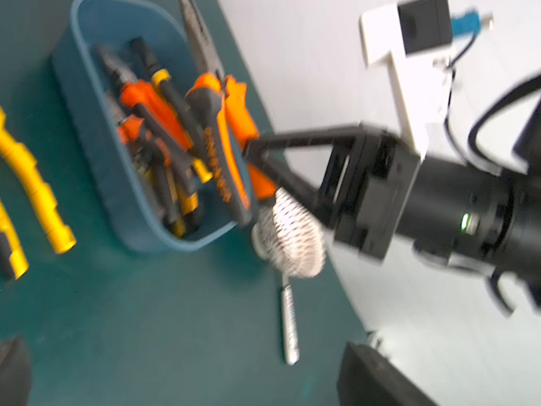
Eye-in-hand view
(1) how far is the surface at (129, 318) from the surface at (441, 13) in real life
A rough figure will do. Tell me briefly.
Solution: Just about 300 mm.
(2) how far is the surface at (475, 287) from the surface at (530, 182) in real life
A rough figure will do. Tell me briefly.
Solution: Just about 449 mm.
(3) how far is the surface at (237, 280) from the surface at (244, 128) in real life
A rough figure will do. Tell me briefly.
Solution: Just about 225 mm.
(4) Figure out whether the surface at (244, 128) or the surface at (441, 13) is nearer the camera. Answer in a sentence.
Solution: That would be the surface at (441, 13).
